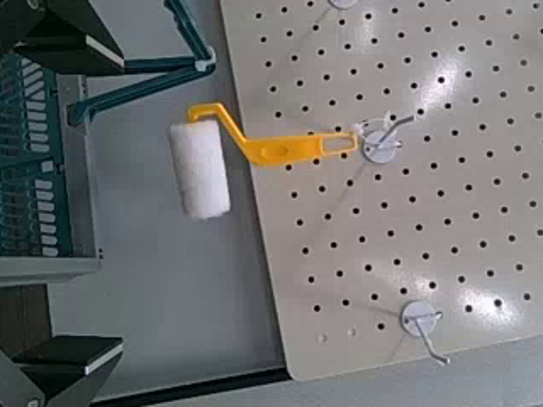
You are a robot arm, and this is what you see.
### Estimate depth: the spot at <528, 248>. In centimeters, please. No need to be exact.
34 centimeters

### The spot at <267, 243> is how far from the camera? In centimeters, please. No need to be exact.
37 centimeters

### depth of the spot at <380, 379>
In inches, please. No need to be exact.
14 inches

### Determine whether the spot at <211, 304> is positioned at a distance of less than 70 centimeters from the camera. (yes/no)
yes

